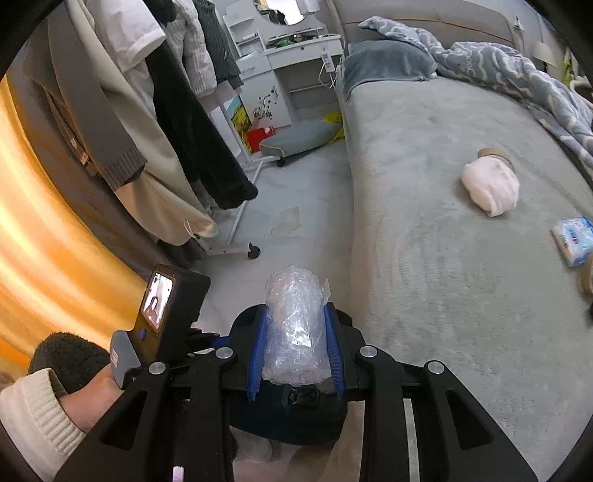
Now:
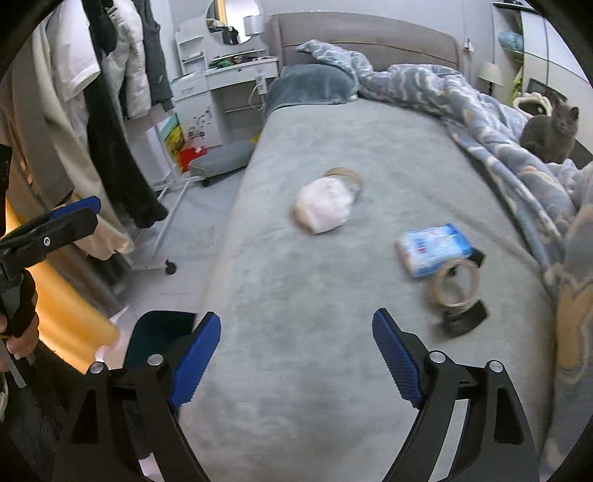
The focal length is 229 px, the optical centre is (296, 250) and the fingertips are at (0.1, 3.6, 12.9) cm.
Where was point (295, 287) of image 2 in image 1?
[497, 278]
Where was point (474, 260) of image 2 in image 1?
out of view
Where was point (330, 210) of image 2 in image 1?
[506, 192]
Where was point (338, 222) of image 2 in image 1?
[512, 206]
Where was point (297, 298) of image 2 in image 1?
[502, 290]
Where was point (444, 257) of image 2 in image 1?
[590, 248]
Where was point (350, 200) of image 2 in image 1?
[518, 183]
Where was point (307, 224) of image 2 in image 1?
[485, 206]
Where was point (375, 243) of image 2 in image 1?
[537, 230]
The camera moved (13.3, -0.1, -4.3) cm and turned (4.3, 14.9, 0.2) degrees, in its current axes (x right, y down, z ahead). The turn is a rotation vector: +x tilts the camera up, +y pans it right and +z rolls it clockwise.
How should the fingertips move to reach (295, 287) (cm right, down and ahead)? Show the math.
Match in image 1: (497, 278)
Lens distortion: too large to triangulate
Estimated depth ≈ 21.9 cm
Right of the camera ≈ 0.0 cm
Down from the camera ≈ 3.7 cm
From the fingertips = (right, down, depth) − fingertips = (0.0, 3.7, 21.9) − (0.1, 3.6, 12.9) = (-0.1, 0.1, 9.0) cm
Between the fingers? no
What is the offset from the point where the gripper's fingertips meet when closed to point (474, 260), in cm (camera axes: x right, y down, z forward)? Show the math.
Match in image 1: out of view, so can't triangulate
Estimated depth ≈ 20.5 cm
Right of the camera ≈ 20.6 cm
Down from the camera ≈ 1.2 cm
From the fingertips = (right, down, depth) − fingertips = (20.6, 1.2, 20.5) − (0.1, 3.6, 12.9) = (20.5, -2.4, 7.6) cm
Between the fingers? no
